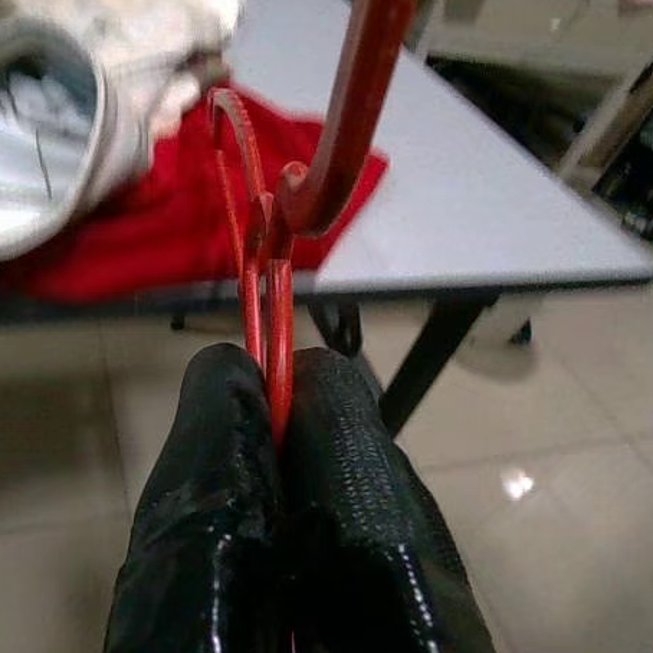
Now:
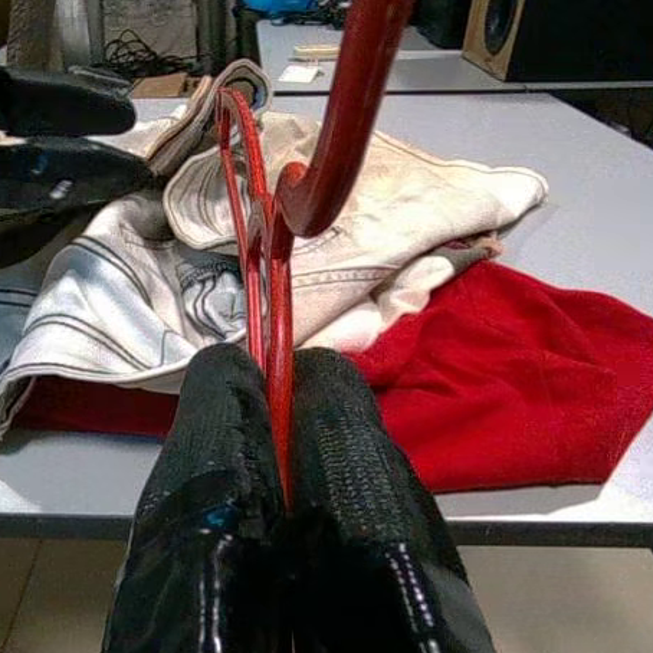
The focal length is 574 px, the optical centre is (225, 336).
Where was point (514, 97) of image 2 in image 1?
out of view
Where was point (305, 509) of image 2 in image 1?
on the gripper
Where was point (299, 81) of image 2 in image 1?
out of view
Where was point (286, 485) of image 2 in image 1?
on the gripper
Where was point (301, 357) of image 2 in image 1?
on the gripper
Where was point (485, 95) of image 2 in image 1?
out of view
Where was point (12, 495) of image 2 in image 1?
out of view
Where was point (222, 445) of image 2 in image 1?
on the gripper
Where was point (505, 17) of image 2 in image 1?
out of view
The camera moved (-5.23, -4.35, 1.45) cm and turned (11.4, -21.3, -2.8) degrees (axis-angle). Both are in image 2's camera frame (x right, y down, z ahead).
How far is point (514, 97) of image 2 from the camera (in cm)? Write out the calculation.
In image 1: out of view, so can't triangulate
Depth ≈ 78.0 cm
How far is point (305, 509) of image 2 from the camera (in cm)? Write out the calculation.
In image 1: it moves with the camera, so can't triangulate
Depth ≈ 6.1 cm
